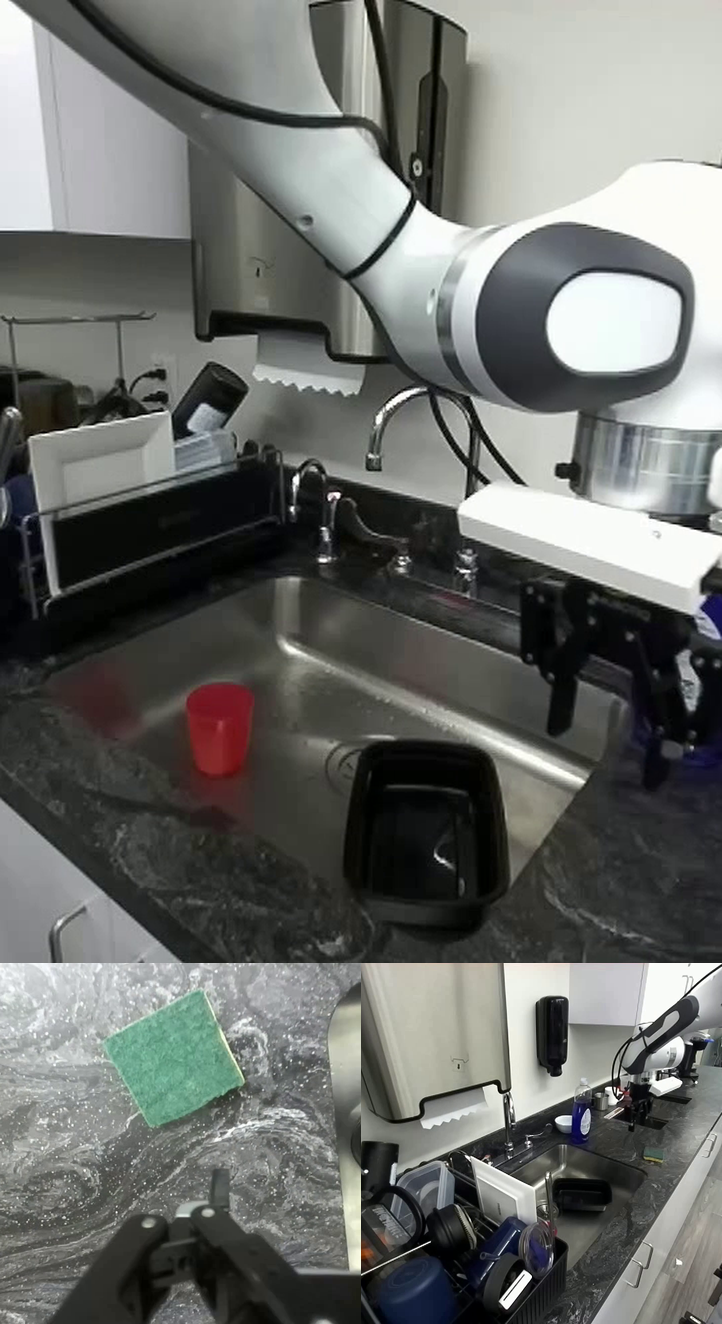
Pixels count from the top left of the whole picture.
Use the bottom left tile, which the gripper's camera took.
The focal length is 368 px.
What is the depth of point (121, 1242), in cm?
10.4
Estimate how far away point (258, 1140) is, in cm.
28.7
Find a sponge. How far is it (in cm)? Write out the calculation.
Pixel: (173, 1058)
Opposite edges: (127, 1086), (224, 1034)
Size in the image = sqrt((224 - 127)^2 + (1086 - 1034)^2) = 110 px
Physical size ≈ 7.7 cm
Depth = focal length * physical size / size in the image = 368 * 7.7 / 110 = 25.8 cm
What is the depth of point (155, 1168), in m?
0.297
